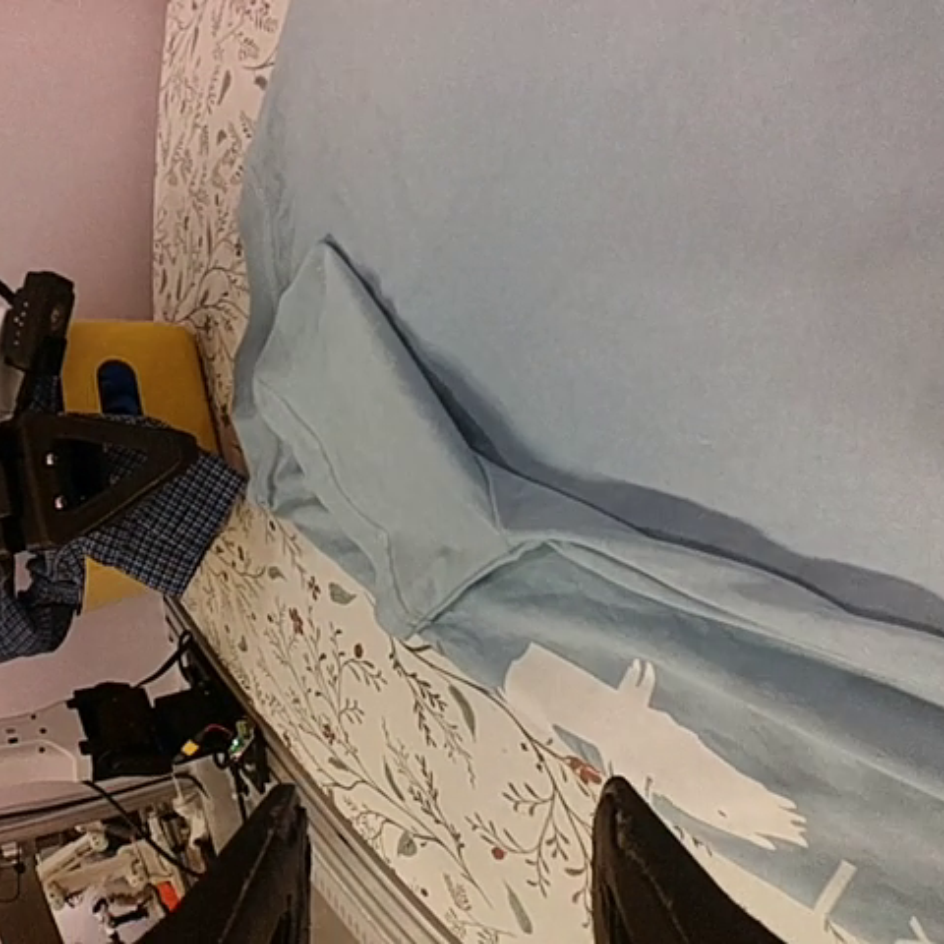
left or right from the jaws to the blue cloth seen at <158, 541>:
left
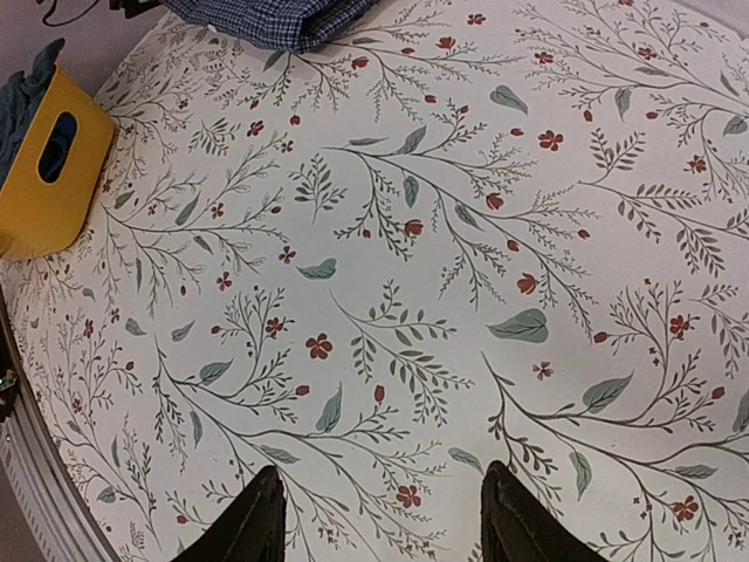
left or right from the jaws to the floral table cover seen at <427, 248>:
right
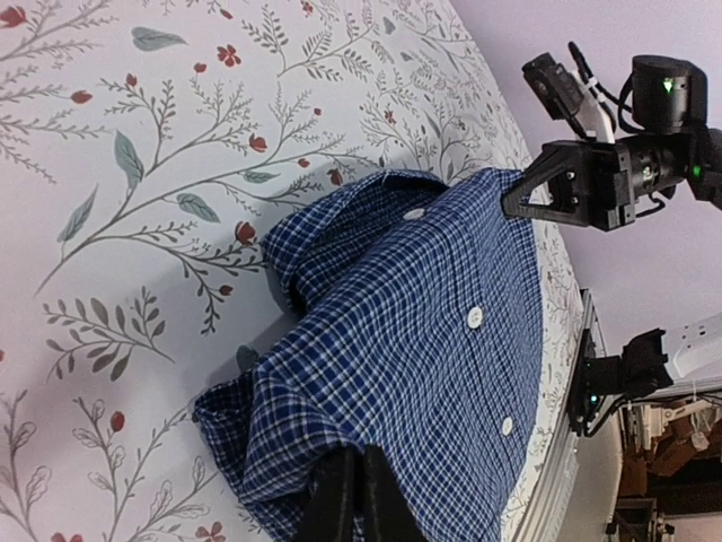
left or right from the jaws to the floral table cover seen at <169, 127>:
left
